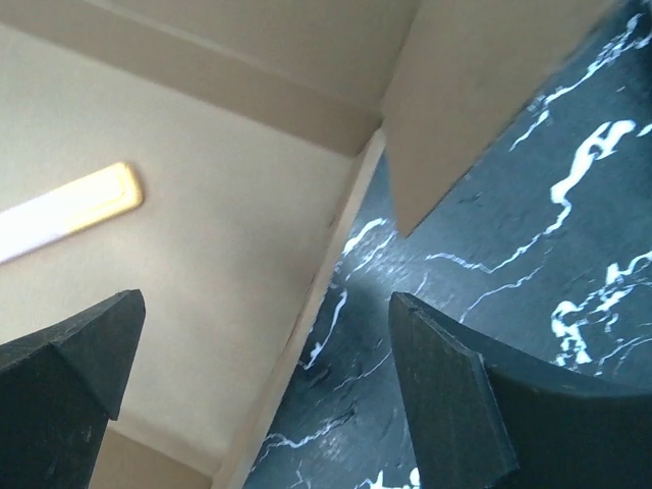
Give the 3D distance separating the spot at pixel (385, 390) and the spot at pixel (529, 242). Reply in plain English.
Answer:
approx 102 mm
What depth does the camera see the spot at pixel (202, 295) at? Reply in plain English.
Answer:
Estimated at 222 mm.
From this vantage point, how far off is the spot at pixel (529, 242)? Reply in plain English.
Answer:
About 227 mm from the camera.
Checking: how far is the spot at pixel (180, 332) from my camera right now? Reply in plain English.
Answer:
Looks like 222 mm.
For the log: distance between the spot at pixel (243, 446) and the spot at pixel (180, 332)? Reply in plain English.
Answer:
Somewhere around 66 mm.
